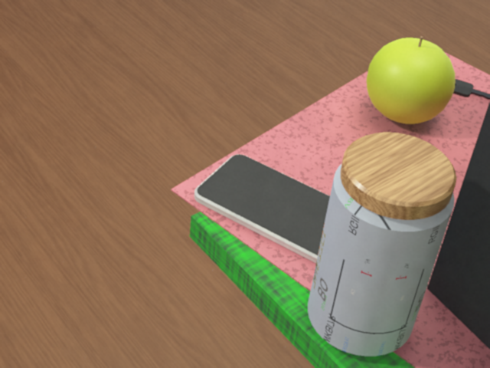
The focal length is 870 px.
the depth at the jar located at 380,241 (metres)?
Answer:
About 0.546 meters.
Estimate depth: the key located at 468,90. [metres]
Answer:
0.894 meters or so.
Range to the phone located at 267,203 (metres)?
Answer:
I'd estimate 0.728 meters.
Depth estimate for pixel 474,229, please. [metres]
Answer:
It's about 0.615 meters away.
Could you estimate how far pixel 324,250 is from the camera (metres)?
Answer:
Looks like 0.593 meters.
